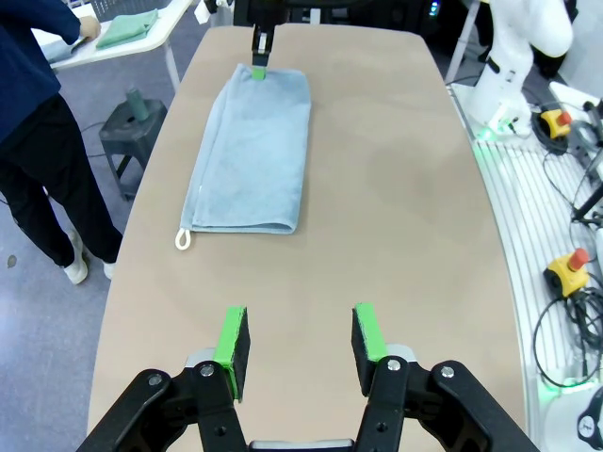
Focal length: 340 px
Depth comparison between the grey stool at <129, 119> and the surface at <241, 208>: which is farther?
grey stool at <129, 119>
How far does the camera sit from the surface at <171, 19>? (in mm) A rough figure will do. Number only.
884
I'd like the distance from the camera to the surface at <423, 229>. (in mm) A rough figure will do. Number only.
503
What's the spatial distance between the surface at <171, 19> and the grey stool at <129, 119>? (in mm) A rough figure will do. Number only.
568
